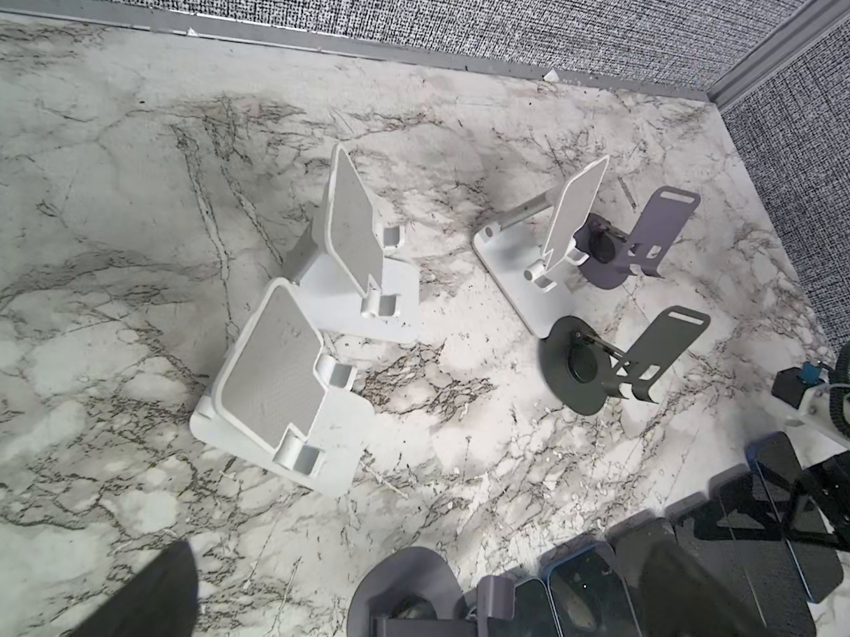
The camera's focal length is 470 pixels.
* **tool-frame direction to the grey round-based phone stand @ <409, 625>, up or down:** Down
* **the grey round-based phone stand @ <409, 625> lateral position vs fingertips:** Left by 0.3 cm
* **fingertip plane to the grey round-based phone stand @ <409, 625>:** 11.0 cm
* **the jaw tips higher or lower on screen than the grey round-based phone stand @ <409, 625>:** Higher
